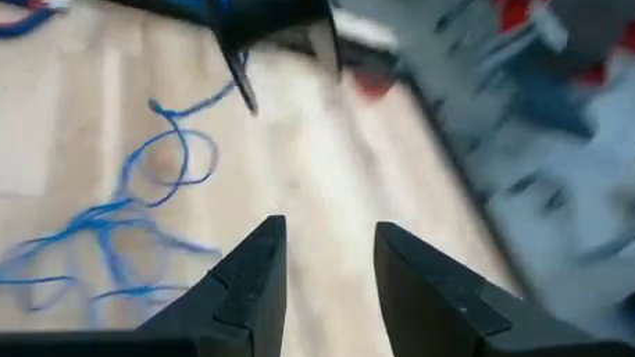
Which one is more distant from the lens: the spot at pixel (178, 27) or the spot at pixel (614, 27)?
the spot at pixel (614, 27)
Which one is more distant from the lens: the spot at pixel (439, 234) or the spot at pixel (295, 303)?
the spot at pixel (439, 234)
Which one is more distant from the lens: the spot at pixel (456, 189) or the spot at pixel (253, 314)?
the spot at pixel (456, 189)
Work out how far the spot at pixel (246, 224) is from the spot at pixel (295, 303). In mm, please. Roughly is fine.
94 millimeters
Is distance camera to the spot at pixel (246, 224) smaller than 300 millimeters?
no
